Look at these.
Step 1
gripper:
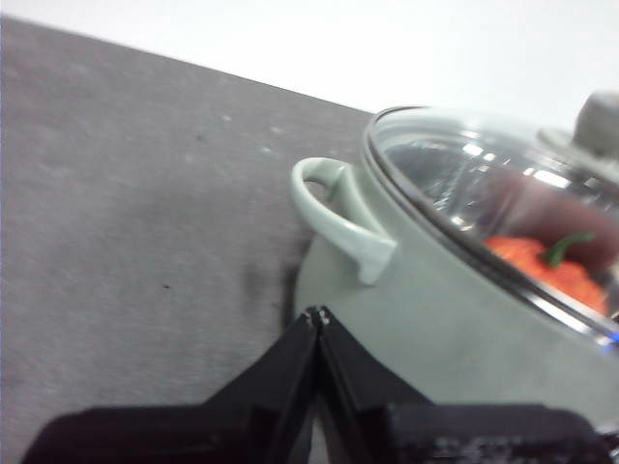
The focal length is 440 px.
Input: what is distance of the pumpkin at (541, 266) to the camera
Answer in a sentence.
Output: It's about 29.2 centimetres away.
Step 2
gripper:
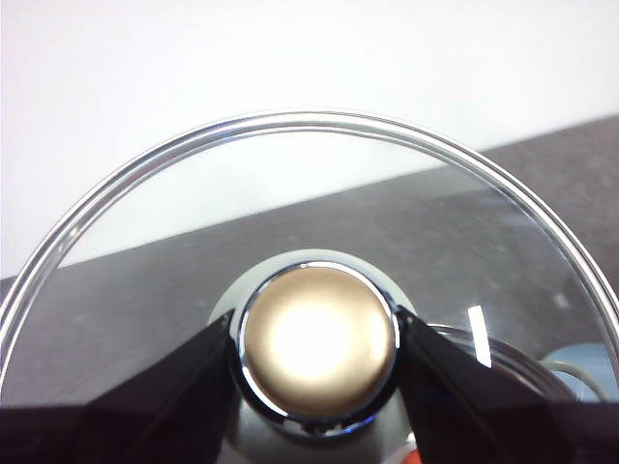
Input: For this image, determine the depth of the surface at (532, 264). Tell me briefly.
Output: Somewhere near 65.6 centimetres.
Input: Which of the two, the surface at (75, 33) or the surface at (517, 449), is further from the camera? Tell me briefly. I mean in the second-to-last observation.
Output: The surface at (75, 33), I'd say.
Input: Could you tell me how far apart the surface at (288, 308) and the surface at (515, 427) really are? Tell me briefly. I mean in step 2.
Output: Somewhere around 5.1 centimetres.
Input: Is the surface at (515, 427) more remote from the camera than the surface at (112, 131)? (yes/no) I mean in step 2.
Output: No.
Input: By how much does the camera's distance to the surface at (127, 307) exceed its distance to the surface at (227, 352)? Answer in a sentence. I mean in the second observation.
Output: I'd say 57.8 centimetres.
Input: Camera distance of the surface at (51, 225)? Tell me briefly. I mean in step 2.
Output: Looks like 73.0 centimetres.
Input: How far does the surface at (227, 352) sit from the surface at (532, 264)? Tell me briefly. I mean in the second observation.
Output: 64.9 centimetres
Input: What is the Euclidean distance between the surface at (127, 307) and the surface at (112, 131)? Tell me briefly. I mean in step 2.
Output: 27.4 centimetres
